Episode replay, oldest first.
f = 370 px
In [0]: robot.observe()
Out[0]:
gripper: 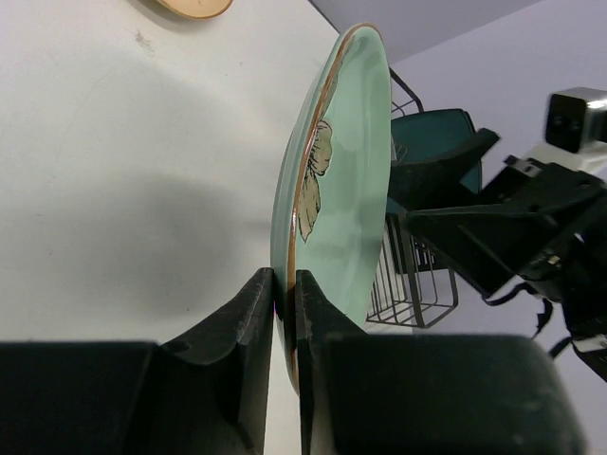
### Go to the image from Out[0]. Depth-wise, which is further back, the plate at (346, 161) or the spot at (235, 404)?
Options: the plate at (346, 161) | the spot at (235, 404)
the plate at (346, 161)

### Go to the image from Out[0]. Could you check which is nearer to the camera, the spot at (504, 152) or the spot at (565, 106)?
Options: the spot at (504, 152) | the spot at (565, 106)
the spot at (565, 106)

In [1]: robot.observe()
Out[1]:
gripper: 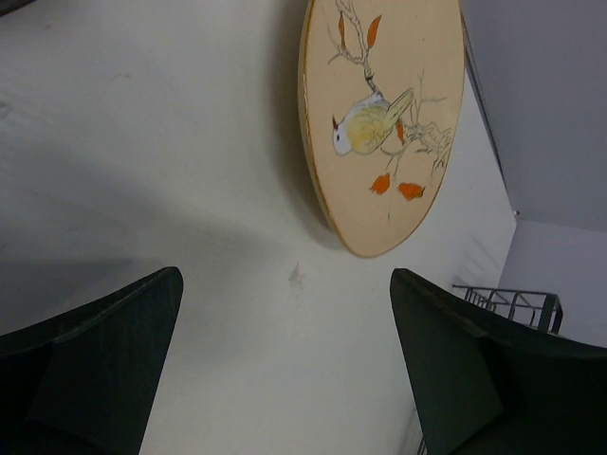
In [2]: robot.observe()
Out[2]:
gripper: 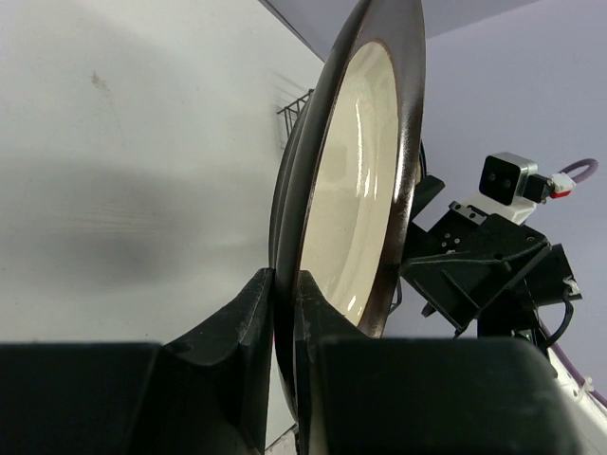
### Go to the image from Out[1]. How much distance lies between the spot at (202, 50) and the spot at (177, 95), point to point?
1 in

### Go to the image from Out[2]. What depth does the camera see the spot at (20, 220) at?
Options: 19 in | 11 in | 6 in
11 in

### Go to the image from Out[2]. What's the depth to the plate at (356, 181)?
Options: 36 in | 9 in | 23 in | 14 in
9 in

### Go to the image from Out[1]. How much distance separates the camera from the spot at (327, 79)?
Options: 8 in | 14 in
8 in

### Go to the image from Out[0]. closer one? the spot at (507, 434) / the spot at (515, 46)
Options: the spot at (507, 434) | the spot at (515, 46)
the spot at (507, 434)

